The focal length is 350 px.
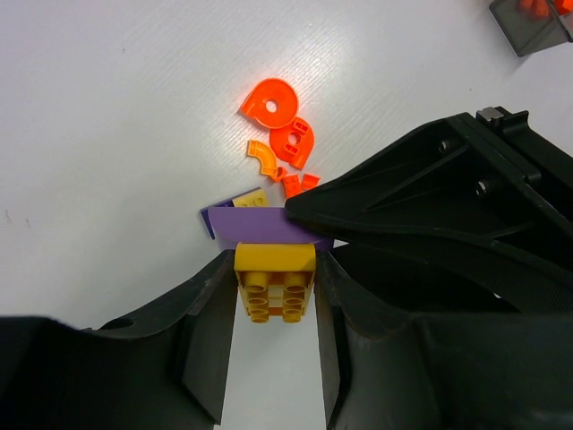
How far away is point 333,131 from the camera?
369 millimetres

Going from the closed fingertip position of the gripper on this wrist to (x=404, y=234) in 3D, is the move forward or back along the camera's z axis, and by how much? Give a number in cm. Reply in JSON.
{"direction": "back", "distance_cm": 2.2}

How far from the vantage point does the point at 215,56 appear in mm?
331

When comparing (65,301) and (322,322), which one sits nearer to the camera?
(322,322)

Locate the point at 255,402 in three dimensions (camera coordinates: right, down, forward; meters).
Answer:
(-0.037, 0.204, 0.388)

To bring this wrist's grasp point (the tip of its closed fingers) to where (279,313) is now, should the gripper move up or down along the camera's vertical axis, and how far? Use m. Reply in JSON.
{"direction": "down", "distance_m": 0.031}

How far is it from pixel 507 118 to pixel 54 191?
0.346m

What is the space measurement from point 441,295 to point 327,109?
261 millimetres

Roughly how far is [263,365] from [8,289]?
0.257 m

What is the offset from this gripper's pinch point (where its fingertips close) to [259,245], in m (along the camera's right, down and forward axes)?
(-0.006, -0.006, -0.011)

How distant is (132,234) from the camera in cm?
33.3

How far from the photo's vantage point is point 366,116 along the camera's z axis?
0.376 meters

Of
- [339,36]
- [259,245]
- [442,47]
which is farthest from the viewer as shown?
[442,47]

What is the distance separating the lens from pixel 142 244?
0.337m

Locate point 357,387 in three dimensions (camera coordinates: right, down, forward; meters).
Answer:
(0.012, 0.030, 0.062)

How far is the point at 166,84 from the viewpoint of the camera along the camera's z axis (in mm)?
324

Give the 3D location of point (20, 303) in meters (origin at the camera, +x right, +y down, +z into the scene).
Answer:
(-0.247, 0.077, 0.317)

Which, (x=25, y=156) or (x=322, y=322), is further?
(x=25, y=156)

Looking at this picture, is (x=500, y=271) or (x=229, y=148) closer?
(x=500, y=271)

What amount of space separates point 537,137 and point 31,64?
369mm

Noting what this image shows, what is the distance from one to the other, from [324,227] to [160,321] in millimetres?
88

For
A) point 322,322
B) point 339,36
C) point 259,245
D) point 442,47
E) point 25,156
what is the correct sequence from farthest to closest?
1. point 442,47
2. point 339,36
3. point 25,156
4. point 259,245
5. point 322,322

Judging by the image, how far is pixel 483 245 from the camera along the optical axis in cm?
10.7

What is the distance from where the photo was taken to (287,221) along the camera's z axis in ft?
0.526

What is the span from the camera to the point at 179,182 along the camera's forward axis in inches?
13.30

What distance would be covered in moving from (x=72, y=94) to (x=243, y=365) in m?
0.313

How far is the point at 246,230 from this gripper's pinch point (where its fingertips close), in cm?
1.9
